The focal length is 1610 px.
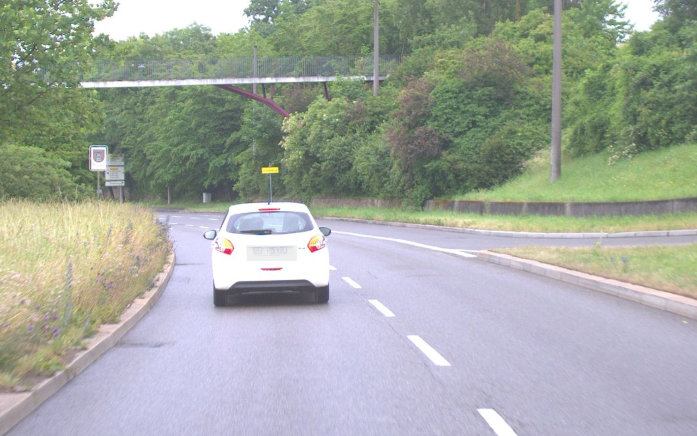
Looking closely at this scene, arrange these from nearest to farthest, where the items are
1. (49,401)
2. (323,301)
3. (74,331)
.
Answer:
1. (49,401)
2. (74,331)
3. (323,301)

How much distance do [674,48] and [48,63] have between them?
977 inches

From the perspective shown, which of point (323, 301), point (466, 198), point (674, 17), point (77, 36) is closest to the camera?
point (323, 301)

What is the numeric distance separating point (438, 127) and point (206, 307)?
148 ft

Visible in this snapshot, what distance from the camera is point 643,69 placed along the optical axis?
179 ft

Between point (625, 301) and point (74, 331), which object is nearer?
point (74, 331)

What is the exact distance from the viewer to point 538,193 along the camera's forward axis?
5563 centimetres

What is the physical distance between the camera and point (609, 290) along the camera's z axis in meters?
23.3

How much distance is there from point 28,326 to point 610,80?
47.3 meters

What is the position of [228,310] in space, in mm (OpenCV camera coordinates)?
(-1614, 1234, 21488)

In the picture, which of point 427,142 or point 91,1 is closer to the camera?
point 91,1

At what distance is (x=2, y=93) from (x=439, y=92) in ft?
101

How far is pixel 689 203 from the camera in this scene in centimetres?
4458

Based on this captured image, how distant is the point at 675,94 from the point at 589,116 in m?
8.39

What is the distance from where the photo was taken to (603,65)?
7162 cm

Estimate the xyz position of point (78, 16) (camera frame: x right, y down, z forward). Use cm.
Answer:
(-648, -481, 3855)

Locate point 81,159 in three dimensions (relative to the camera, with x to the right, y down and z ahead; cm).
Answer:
(-1110, -241, 6684)

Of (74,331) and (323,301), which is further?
(323,301)

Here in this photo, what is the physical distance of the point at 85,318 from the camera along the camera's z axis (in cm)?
1461

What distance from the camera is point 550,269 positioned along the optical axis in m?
28.5

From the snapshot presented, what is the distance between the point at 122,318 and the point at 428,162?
54.4m

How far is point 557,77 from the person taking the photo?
68.3 metres

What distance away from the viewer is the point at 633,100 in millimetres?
55631
